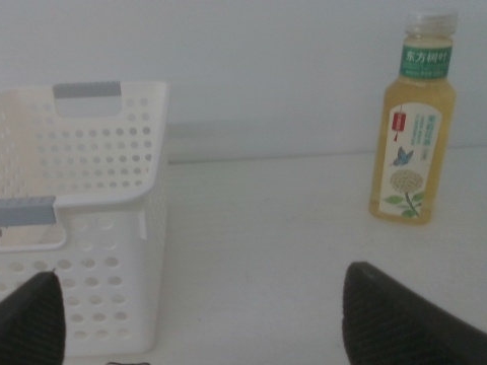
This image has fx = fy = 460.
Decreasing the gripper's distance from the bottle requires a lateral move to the right.
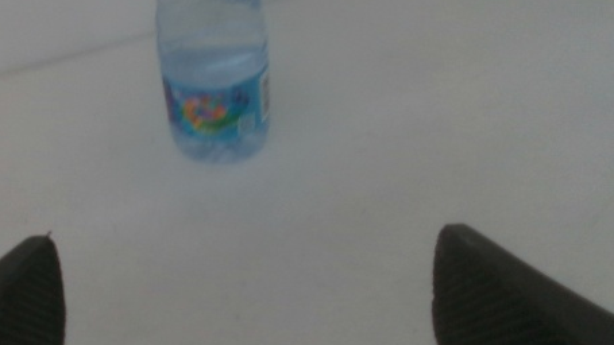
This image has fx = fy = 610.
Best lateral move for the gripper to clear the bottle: right.
